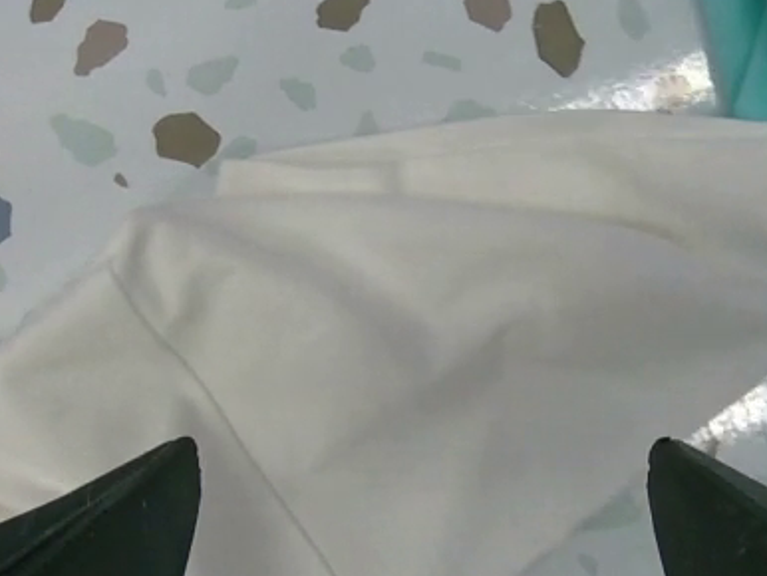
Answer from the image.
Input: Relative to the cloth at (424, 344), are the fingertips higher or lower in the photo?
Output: lower
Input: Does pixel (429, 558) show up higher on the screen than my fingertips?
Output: no
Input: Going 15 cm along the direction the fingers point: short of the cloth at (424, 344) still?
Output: no
